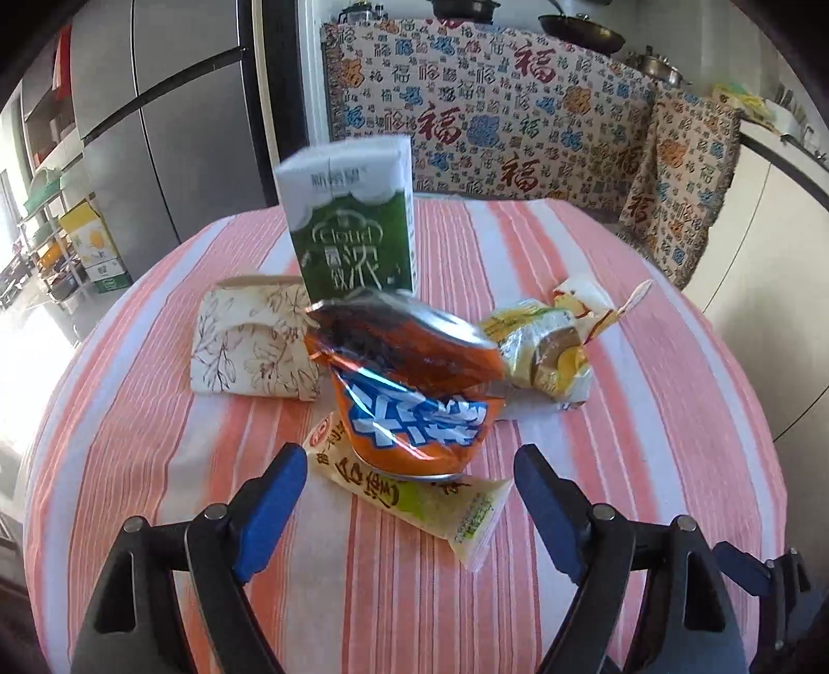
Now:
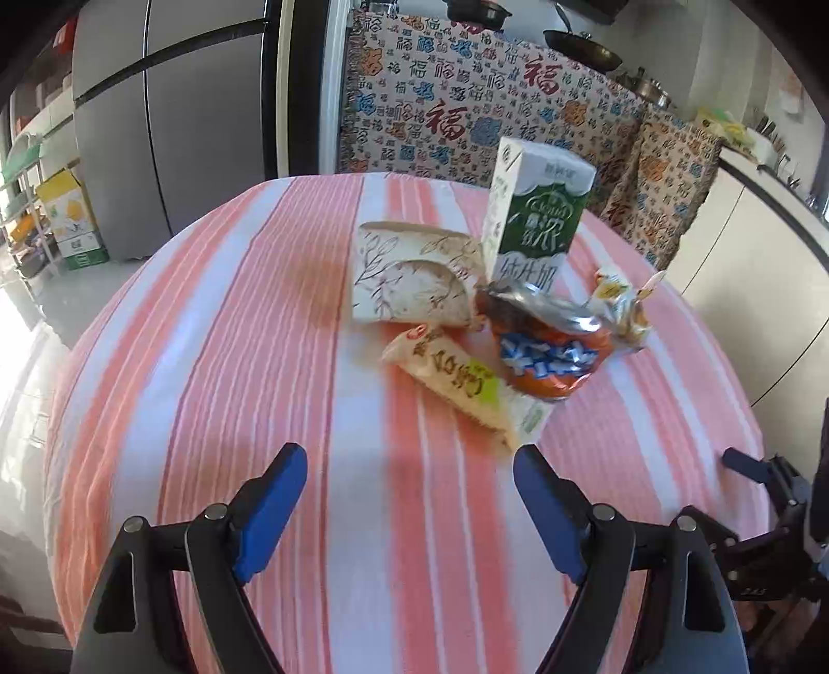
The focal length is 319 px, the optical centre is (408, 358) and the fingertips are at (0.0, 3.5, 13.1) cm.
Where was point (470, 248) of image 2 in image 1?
[305, 299]
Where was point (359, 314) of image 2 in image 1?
[194, 387]
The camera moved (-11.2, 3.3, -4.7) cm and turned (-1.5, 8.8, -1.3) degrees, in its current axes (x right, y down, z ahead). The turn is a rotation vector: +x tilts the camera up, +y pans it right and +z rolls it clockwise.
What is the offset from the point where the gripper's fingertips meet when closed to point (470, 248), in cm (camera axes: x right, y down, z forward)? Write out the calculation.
Match in image 1: (305, 299)
Lens distortion: small
With the camera's turn undone = (305, 299) rotated by (1.5, -8.8, 1.3) degrees = (248, 283)
Parallax in x = 248 - 470 = -222 px
Pixels from centre = 248 - 408 = -160 px
Depth = (focal length * move right - pixels from centre * move ahead) / parallax = (319 * (-11.2) - (-160) * (-4.7)) / (-222) = (-3572.8 - 752) / (-222) = -4324.8 / (-222) = 19.5 cm
Right of the camera ≈ 4.0 cm
Down from the camera ≈ -7.2 cm
Offset = (right, down, depth) - fingertips = (4.0, -7.2, 19.5) - (0.0, 3.5, 13.1) = (4.0, -10.7, 6.4) cm
Between the fingers? no
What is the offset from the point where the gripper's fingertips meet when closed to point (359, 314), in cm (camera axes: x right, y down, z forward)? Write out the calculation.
Match in image 1: (194, 387)
Lens distortion: too large to triangulate
Depth by eye ≈ 17.7 cm
Right of the camera = (x - centre x) * depth / focal length = (359 - 408) * 17.7 / 319 = -2.7 cm
Down from the camera = (y - centre y) * depth / focal length = (314 - 358) * 17.7 / 319 = -2.4 cm
Offset = (right, down, depth) - fingertips = (-2.7, -2.4, 17.7) - (0.0, 3.5, 13.1) = (-2.7, -5.9, 4.6) cm
Between the fingers? no
